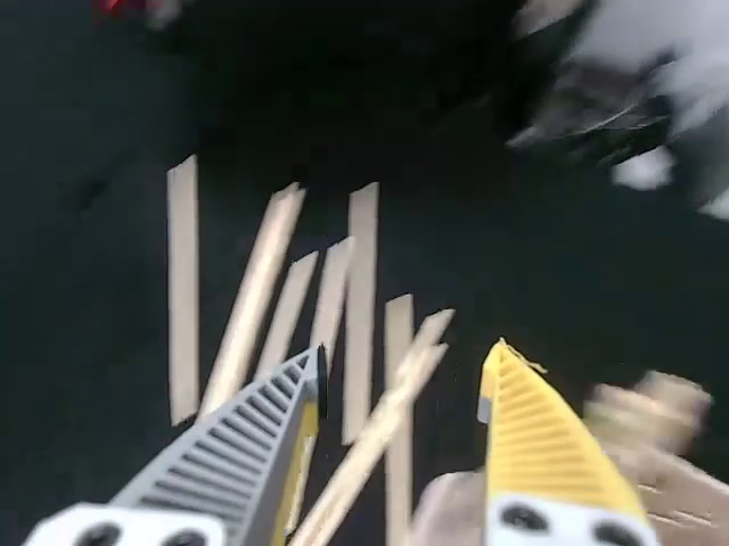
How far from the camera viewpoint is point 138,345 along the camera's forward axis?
31.6 centimetres

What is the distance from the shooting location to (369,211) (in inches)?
15.43

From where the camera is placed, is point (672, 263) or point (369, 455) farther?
point (672, 263)

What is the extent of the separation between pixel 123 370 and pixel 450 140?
307 millimetres

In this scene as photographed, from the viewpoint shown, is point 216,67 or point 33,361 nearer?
point 33,361

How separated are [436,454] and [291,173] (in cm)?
22.5

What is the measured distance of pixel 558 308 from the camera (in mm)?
382

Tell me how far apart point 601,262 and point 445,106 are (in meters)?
0.187

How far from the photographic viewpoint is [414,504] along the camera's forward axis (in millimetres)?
302

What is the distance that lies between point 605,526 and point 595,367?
32.3cm

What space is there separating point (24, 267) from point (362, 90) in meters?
0.292

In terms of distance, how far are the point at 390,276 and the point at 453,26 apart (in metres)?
0.236

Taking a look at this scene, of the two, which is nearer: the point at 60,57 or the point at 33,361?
the point at 33,361

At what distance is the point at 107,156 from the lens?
376 millimetres

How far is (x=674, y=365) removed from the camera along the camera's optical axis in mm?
377

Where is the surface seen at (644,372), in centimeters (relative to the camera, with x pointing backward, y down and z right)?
(-36.9, 7.5, 20.7)

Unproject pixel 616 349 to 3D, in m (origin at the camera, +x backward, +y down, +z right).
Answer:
(-0.374, 0.060, 0.190)

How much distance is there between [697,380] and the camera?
1.228 feet

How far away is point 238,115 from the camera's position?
415 mm

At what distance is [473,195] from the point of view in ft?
1.373

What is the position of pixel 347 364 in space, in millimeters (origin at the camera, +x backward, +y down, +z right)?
(-333, 63, -3)
